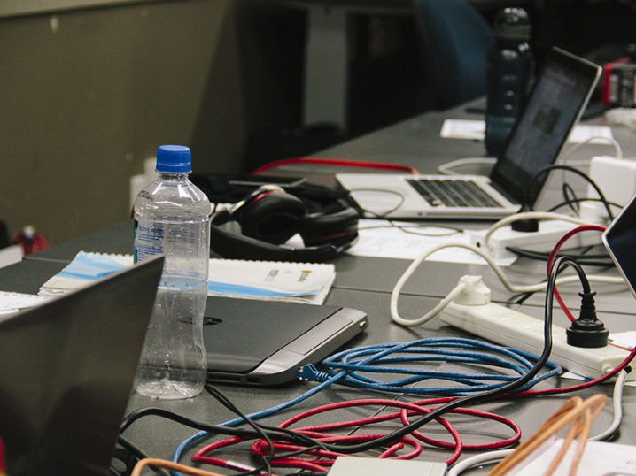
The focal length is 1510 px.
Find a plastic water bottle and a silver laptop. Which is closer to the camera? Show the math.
Plastic water bottle: pixel (180, 277), depth ≈ 136.4 cm
Silver laptop: pixel (508, 165), depth ≈ 206.4 cm
Depths: 136.4 < 206.4
Closer: plastic water bottle
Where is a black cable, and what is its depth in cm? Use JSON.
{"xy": [472, 395], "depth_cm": 126.3}
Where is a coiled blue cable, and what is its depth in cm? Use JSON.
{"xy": [413, 376], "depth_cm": 133.2}
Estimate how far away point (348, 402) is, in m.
1.271
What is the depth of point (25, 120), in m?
2.676
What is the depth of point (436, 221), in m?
1.912
